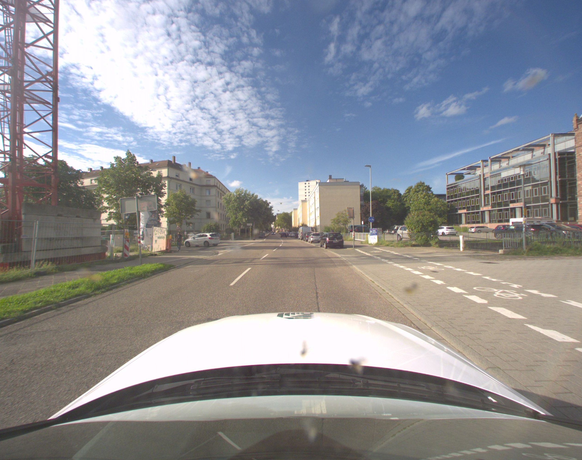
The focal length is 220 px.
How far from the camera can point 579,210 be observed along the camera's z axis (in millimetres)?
34640

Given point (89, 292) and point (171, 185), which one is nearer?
point (89, 292)

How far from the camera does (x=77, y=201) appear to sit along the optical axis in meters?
25.8

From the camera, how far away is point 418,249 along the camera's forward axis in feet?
50.8

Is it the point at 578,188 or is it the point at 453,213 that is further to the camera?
the point at 453,213

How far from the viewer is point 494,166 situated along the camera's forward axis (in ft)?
177

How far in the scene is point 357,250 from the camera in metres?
16.9

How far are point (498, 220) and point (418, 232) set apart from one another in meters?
45.1

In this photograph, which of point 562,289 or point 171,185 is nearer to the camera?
point 562,289

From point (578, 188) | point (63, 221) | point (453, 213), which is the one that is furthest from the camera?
point (453, 213)

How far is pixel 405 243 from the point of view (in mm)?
18434

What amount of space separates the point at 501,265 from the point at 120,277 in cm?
1361

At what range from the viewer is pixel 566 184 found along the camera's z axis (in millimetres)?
39720

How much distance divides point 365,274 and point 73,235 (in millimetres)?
14548

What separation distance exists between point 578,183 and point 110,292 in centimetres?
5825

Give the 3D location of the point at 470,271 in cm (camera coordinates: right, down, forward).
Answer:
(600, 136, 743)

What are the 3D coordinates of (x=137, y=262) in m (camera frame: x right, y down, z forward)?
(-8.42, 1.73, 12.32)

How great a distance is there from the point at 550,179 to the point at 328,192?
1738 inches

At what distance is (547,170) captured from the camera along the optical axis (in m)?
38.7

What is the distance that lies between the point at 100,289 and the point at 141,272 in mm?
2011

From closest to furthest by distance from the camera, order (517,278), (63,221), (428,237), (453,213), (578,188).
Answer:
(517,278), (63,221), (428,237), (578,188), (453,213)

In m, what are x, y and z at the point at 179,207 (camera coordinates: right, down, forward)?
(-16.42, -3.35, 32.90)

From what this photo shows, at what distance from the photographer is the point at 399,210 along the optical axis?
6571cm
